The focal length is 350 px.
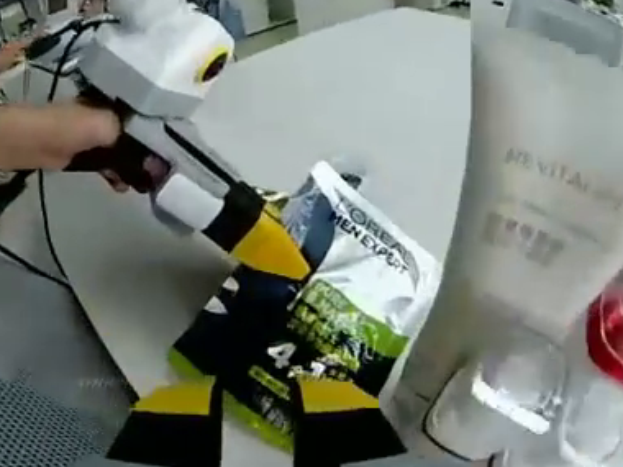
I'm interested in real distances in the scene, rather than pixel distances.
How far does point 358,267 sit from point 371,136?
0.675ft

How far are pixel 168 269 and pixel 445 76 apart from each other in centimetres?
49.3

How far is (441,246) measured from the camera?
25.3 cm

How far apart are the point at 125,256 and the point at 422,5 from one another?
3.331 metres

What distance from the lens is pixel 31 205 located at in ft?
1.071

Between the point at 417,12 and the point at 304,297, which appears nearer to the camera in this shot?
the point at 304,297

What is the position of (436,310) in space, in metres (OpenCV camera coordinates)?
(0.044, 0.027, 0.113)

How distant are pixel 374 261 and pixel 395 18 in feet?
2.793

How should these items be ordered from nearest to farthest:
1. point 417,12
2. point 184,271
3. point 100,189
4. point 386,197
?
point 184,271
point 386,197
point 100,189
point 417,12

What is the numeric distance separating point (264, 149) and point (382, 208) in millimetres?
147

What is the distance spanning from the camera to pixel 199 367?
176 millimetres

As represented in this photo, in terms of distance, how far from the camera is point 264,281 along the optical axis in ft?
0.648

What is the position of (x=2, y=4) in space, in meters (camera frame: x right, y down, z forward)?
(-4.185, -3.302, 2.521)

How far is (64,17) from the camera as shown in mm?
928

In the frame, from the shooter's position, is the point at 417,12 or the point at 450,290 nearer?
the point at 450,290

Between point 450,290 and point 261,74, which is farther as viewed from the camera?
point 261,74

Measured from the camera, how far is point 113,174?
0.174 meters

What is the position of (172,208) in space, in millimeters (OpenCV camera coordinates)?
(-66, -12, 156)

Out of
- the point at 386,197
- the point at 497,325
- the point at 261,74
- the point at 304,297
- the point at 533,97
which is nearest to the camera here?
the point at 533,97

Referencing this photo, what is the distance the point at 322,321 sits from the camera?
0.189 metres

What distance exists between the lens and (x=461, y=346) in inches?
3.92

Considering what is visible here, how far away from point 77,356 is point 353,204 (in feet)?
0.738

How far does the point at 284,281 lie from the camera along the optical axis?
197 millimetres
